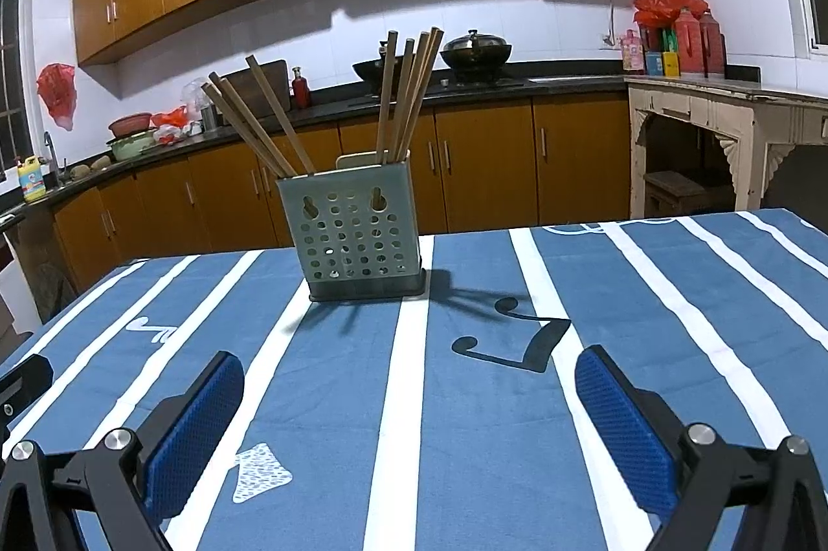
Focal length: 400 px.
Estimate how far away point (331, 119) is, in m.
1.50
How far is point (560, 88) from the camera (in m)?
1.36
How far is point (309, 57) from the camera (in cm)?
193.7
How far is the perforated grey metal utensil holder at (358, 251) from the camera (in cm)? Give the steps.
Physical size ~ 12.9 cm
Edge pixels: (293, 238), (415, 220)
Size in pixels = sqrt((415 - 293)**2 + (238 - 220)**2) = 123 px
Distance = focal length * physical size / size in pixels = 400 * 12.9 / 123 = 42.0 cm
